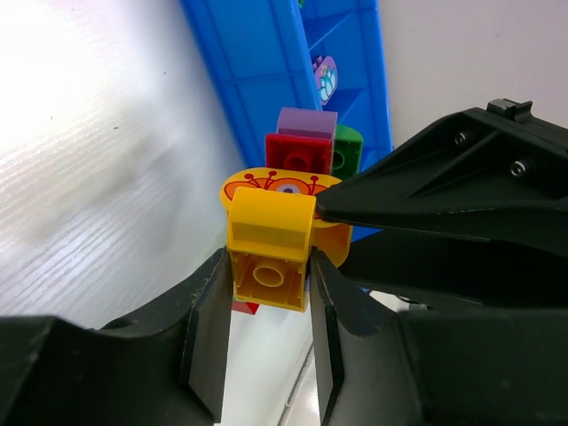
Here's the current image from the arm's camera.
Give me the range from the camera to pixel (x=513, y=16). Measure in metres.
Somewhere near 0.551m.

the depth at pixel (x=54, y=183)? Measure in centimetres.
Approximately 17.4cm.

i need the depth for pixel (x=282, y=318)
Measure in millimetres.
I'd say 398mm.

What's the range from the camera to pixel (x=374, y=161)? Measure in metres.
About 0.466m from the camera.

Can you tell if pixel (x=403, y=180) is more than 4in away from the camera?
Yes.

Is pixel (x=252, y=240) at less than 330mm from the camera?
Yes.

